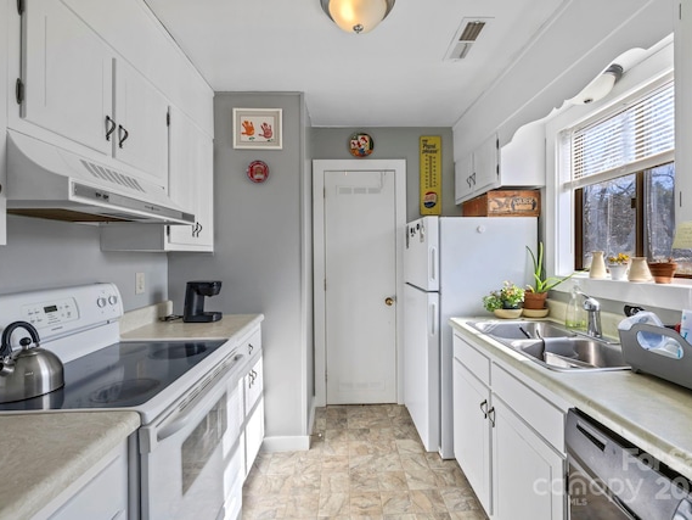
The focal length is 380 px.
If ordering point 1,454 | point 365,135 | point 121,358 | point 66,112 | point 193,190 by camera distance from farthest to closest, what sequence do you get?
1. point 365,135
2. point 193,190
3. point 121,358
4. point 66,112
5. point 1,454

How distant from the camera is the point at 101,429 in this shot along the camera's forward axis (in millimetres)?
934

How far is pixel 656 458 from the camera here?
2.67 feet

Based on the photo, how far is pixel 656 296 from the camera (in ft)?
4.96

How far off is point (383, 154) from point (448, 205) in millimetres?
738

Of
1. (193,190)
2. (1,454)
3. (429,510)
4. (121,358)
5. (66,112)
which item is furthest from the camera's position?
(193,190)

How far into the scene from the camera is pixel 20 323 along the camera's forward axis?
1.16m

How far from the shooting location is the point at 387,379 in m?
3.38

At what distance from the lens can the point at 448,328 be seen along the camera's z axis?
242cm

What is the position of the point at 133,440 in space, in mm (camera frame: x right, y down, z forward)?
(-568, 482, 1033)

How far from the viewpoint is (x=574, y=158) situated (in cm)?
223

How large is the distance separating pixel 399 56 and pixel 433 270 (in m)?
1.28

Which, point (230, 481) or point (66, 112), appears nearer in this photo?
point (66, 112)

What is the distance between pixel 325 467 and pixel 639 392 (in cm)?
192

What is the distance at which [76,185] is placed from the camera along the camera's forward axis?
110 centimetres

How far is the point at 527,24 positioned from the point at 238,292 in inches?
89.7

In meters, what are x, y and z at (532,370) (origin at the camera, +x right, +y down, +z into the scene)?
(0.66, 0.39, 1.32)

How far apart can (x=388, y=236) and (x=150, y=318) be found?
1.95 metres

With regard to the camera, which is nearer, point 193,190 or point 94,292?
point 94,292

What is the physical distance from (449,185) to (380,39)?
1.66 meters

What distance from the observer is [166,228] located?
1.97 meters

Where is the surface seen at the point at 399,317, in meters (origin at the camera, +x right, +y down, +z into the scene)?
(0.48, 0.51, 3.35)

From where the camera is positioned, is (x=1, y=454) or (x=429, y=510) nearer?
(x=1, y=454)
